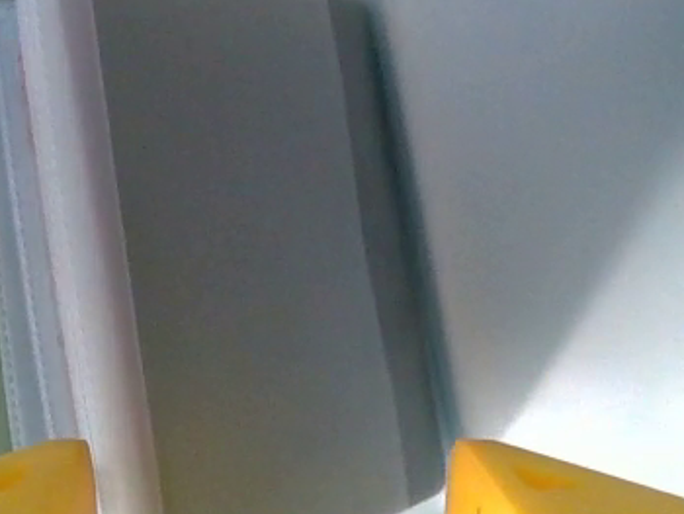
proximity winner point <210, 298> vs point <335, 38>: point <210, 298>
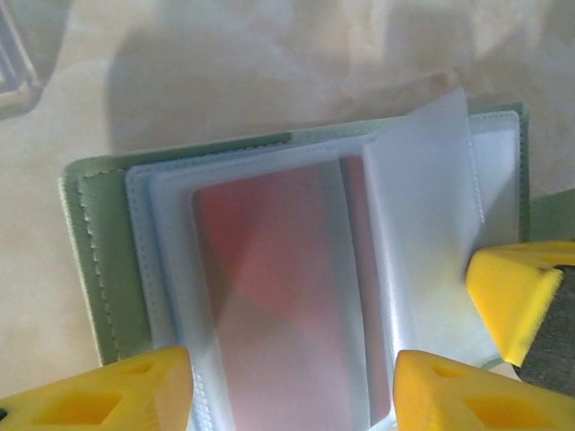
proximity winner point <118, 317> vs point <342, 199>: point <118, 317>
